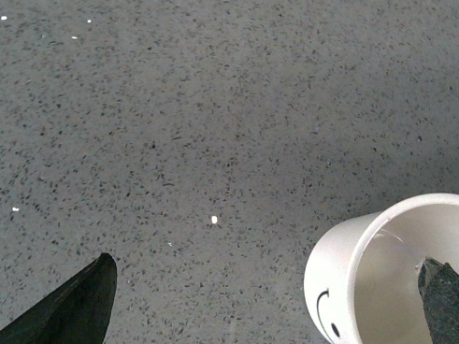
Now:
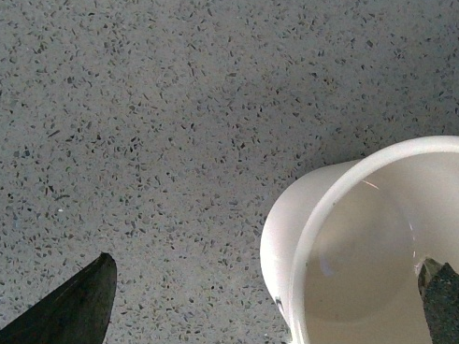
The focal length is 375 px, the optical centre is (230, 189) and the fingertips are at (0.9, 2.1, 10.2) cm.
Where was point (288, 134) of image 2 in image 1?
[345, 186]
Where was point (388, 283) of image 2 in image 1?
[401, 322]
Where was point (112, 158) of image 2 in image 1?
[212, 167]
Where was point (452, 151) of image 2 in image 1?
out of view
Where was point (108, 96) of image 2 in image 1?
[223, 123]
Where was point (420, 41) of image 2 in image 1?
[458, 146]
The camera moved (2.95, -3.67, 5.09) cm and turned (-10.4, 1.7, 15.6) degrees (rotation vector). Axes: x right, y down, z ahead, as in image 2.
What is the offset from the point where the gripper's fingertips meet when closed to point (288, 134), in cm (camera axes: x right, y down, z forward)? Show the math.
Same point in image 1: (345, 186)
Lens distortion: small
Corrected for the turn = (345, 186) rotated by (10.4, -1.7, -15.6) degrees = (321, 88)
Parallax in y = 88 - 134 = -46 px
Pixels from centre = 88 - 189 = -101 px
Depth = (focal length * move down - pixels from centre * move ahead) / parallax = (375 * (-3.67) - (-101) * 5.09) / (-46) = (-1376.25 - (-514.09)) / (-46) = -862.16 / (-46) = 18.7 cm
Right of the camera = (x - centre x) * depth / focal length = (288 - 230) * 18.7 / 375 = 2.9 cm
Down from the camera = (y - centre y) * depth / focal length = (134 - 189) * 18.7 / 375 = -2.7 cm
Offset = (right, down, depth) - fingertips = (2.9, -2.7, 18.7) - (0.9, 2.1, 10.2) = (2.0, -4.8, 8.5) cm
Would closing now pinch that exact spot? no
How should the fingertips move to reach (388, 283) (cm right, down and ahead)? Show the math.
Same point in image 1: (401, 322)
Lens distortion: small
Corrected for the turn = (401, 322) rotated by (10.4, -1.7, -15.6) degrees = (401, 203)
Parallax in y = 203 - 283 = -80 px
Pixels from centre = 203 - 189 = 14 px
Depth = (focal length * move down - pixels from centre * move ahead) / parallax = (375 * (-3.67) - 14 * 5.09) / (-80) = (-1376.25 - 71.26) / (-80) = -1447.51 / (-80) = 18.1 cm
Right of the camera = (x - centre x) * depth / focal length = (388 - 230) * 18.1 / 375 = 7.6 cm
Down from the camera = (y - centre y) * depth / focal length = (283 - 189) * 18.1 / 375 = 4.5 cm
Offset = (right, down, depth) - fingertips = (7.6, 4.5, 18.1) - (0.9, 2.1, 10.2) = (6.7, 2.4, 7.9) cm
Would closing now pinch that exact spot? no
